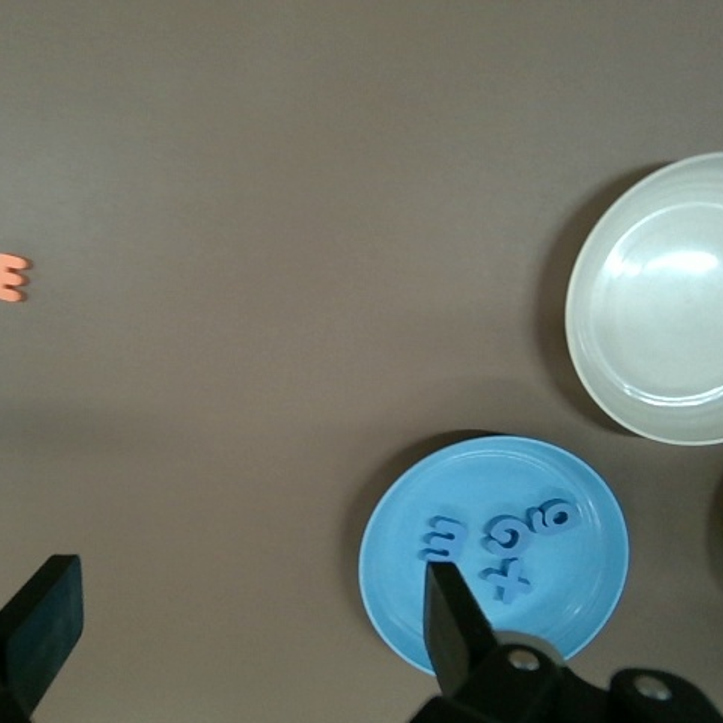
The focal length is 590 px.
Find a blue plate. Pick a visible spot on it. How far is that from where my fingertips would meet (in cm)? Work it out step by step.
Where the fingertips would meet: pixel (254, 588), depth ≈ 16.4 cm
Blue plate: pixel (508, 508), depth ≈ 43.8 cm
Forward = object depth − fingertip depth = 43.8 − 16.4 = 27.4 cm
Right of the fingertips ≈ 17.4 cm
Down from the fingertips ≈ 4.4 cm
Total distance = √(forward² + right² + down²) = √(27.4² + 17.4² + 4.4²) = 32.8 cm
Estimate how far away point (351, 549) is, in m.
0.448
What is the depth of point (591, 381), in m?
0.403
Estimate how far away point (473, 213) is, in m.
0.404
